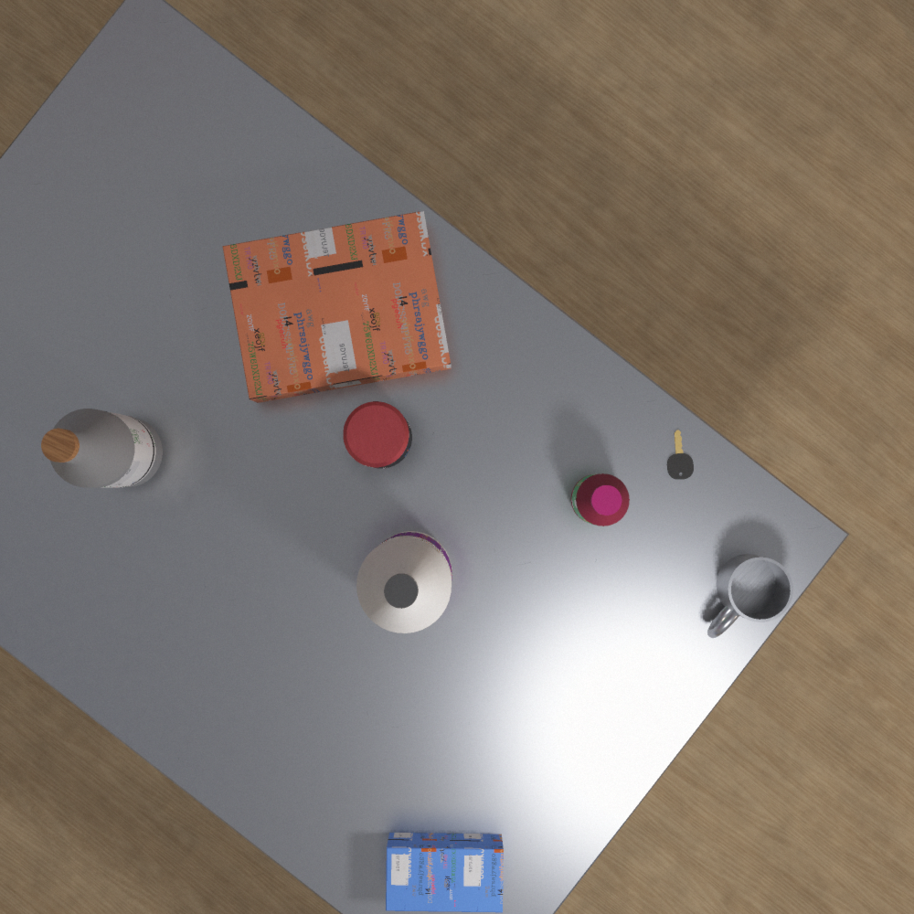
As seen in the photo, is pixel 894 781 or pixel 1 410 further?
pixel 894 781

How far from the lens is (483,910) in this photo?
5.433 ft

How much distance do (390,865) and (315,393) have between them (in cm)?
49.9

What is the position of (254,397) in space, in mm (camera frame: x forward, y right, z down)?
(1665, -208, -61)

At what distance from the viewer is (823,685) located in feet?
7.977

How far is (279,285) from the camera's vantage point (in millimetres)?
1667

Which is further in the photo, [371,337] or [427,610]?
[371,337]

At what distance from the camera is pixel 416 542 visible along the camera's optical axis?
1499mm

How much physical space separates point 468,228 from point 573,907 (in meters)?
1.031

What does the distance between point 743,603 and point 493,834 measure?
36.3 centimetres

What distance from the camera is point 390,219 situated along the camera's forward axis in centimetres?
166.8

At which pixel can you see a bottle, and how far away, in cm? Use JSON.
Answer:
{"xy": [405, 582], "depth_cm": 142.4}

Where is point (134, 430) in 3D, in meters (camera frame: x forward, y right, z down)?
(1.614, -0.321, -0.027)

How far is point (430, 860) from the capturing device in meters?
1.657

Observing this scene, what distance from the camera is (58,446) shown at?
143.6 cm

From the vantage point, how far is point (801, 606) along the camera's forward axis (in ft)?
7.984

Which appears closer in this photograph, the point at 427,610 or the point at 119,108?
the point at 427,610

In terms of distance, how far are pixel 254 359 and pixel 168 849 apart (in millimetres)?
1050
